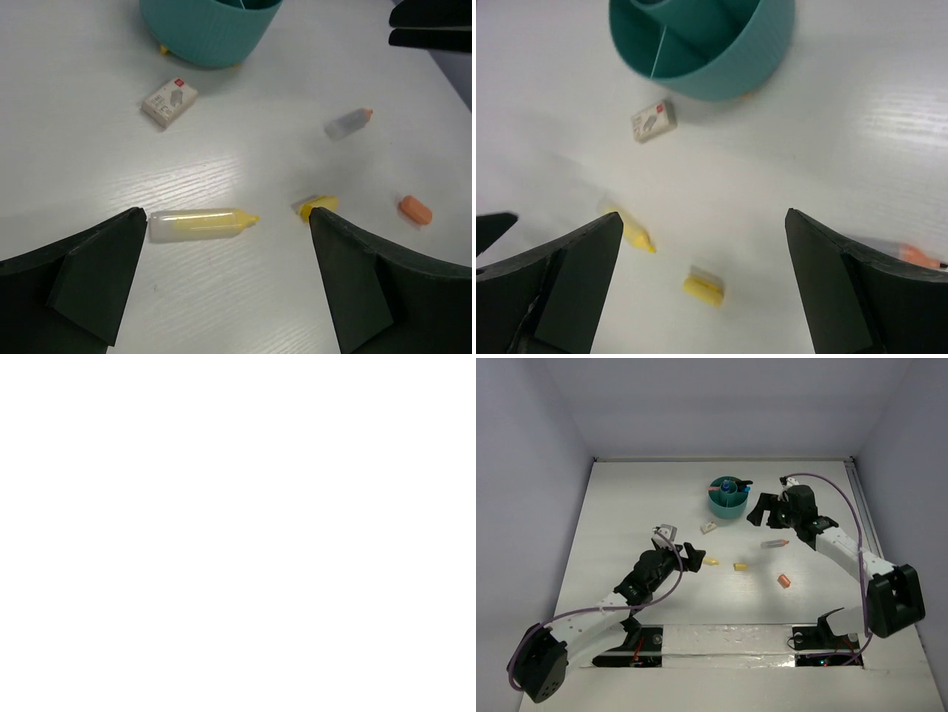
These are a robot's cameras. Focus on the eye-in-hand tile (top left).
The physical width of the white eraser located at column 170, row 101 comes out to 3.2cm.
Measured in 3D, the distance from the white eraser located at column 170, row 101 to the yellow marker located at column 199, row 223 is 12.7cm.
